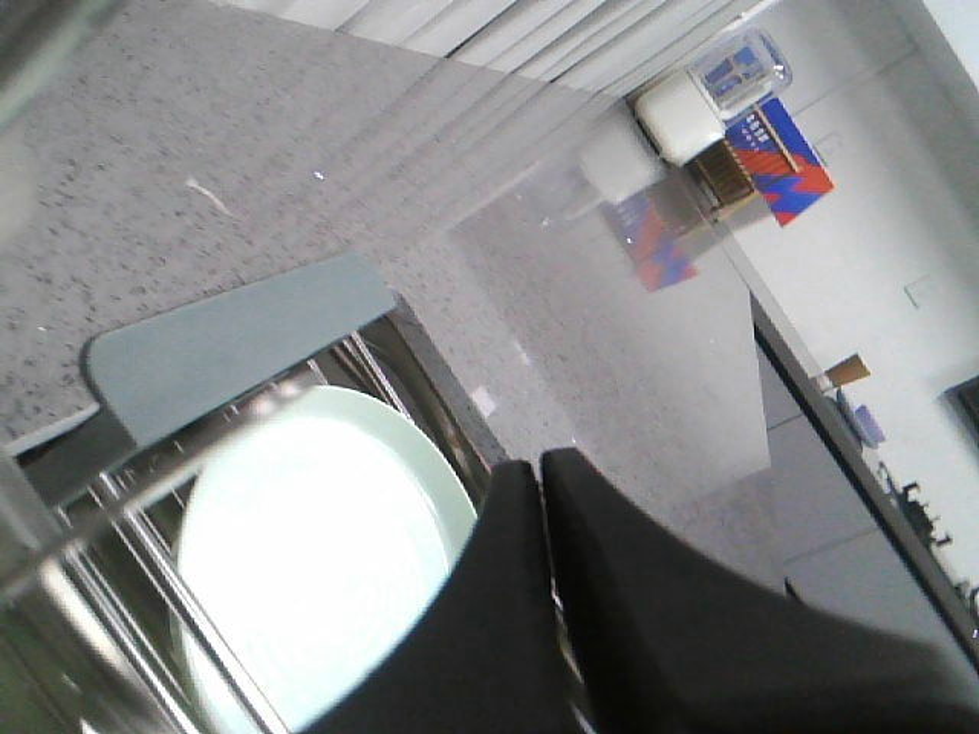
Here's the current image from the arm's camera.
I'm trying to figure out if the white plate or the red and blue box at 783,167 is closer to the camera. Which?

The white plate.

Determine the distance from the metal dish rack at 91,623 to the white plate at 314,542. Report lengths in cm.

10.7 cm.

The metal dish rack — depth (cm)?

23.3 cm.

